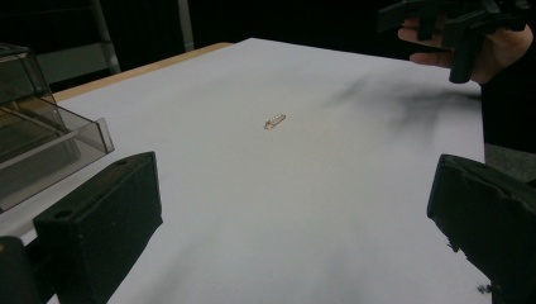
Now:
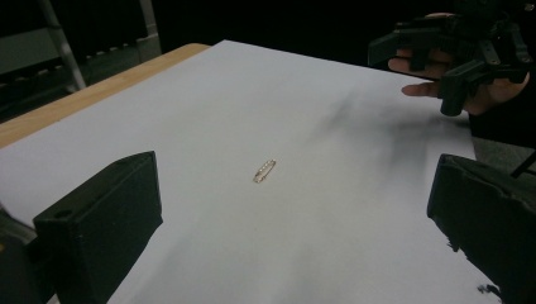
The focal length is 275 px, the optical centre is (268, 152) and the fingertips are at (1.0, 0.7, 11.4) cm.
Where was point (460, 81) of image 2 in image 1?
[463, 29]
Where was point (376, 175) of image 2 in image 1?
[384, 132]
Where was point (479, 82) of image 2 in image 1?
[481, 31]
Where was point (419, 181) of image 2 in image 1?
[429, 141]
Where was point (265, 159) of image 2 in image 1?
[276, 113]
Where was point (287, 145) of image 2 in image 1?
[299, 106]
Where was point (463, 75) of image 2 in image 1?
[465, 22]
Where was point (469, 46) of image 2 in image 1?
[472, 5]
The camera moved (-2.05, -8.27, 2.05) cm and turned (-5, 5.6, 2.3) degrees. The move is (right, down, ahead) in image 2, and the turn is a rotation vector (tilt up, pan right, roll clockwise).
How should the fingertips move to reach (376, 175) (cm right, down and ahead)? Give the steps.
In image 1: (384, 132)
Lens distortion: small
Without the rotation = (384, 132) rotated by (5, -5.6, -2.3) degrees = (353, 105)
Disparity in y = 105 - 175 = -70 px
Pixels from centre = 105 - 152 = -47 px
Depth = (focal length * move down - pixels from centre * move ahead) / disparity = (275 * (-8.27) - (-47) * 2.05) / (-70) = (-2274.25 - (-96.35)) / (-70) = -2177.9 / (-70) = 31.1 cm
Right of the camera = (x - centre x) * depth / focal length = (376 - 268) * 31.1 / 275 = 12.2 cm
Down from the camera = (y - centre y) * depth / focal length = (175 - 152) * 31.1 / 275 = 2.6 cm
Offset = (right, down, depth) - fingertips = (12.2, 2.6, 31.1) - (1.0, 0.7, 11.4) = (11.2, 1.9, 19.7) cm
Between the fingers? no
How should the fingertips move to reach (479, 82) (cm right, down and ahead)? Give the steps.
In image 1: (481, 31)
Lens distortion: small
Without the rotation = (481, 31) rotated by (5, -5.6, -2.3) degrees = (444, 3)
Disparity in y = 3 - 82 = -79 px
Pixels from centre = 3 - 152 = -149 px
Depth = (focal length * move down - pixels from centre * move ahead) / disparity = (275 * (-8.27) - (-149) * 2.05) / (-79) = (-2274.25 - (-305.45)) / (-79) = -1968.8 / (-79) = 24.9 cm
Right of the camera ≈ 19.4 cm
Down from the camera ≈ -6.3 cm
Offset = (right, down, depth) - fingertips = (19.4, -6.3, 24.9) - (1.0, 0.7, 11.4) = (18.4, -7.0, 13.5) cm
Between the fingers? no
